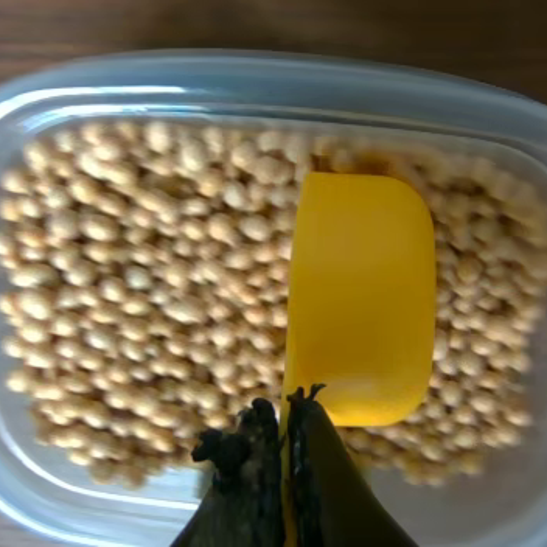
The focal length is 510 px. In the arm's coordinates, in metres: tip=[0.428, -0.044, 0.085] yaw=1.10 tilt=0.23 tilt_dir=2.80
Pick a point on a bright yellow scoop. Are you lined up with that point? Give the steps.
Bright yellow scoop: pixel (359, 334)
Going straight down, the gripper lands at: (272, 367)
Offset right in the picture ≈ 0.020 m
Offset up in the picture ≈ 0.016 m
Picture right, in the arm's axes = (cos(yaw), sin(yaw)) = (cos(1.10), sin(1.10)) = (0.454, 0.891)
Picture up, in the arm's axes = (-sin(yaw), cos(yaw)) = (-0.891, 0.454)
Move = offset right · picture right + offset up · picture up = 0.020 · (0.454, 0.891) + 0.016 · (-0.891, 0.454) = (-0.005, 0.025) m
Goal = tip + move = (0.428, -0.044) + (-0.005, 0.025) = (0.423, -0.019) m
Length of the move = √((-0.005)² + 0.025²) = 0.025 m
Lined up (within 0.02 m)? 0.025 ≥ 0.02, so no
